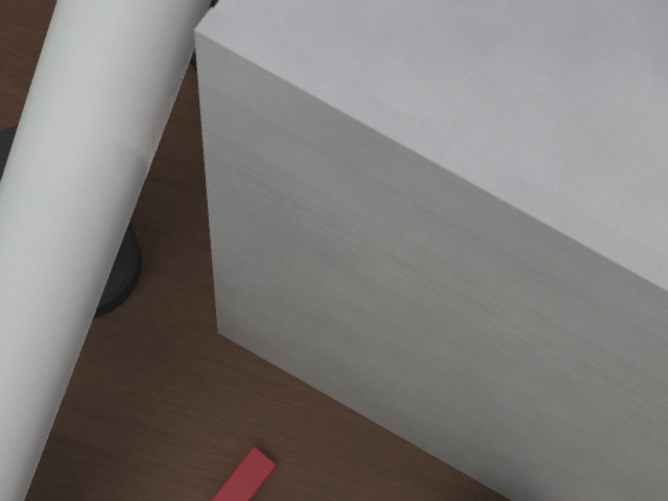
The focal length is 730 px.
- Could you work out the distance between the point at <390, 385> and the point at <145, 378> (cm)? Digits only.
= 23.6
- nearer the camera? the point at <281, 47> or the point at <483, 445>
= point at <281, 47>
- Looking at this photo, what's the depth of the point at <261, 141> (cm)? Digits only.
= 26.9
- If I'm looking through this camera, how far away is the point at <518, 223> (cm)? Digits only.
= 22.8
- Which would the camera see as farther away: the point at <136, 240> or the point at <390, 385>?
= point at <136, 240>
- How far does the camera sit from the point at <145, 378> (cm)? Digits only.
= 61.8
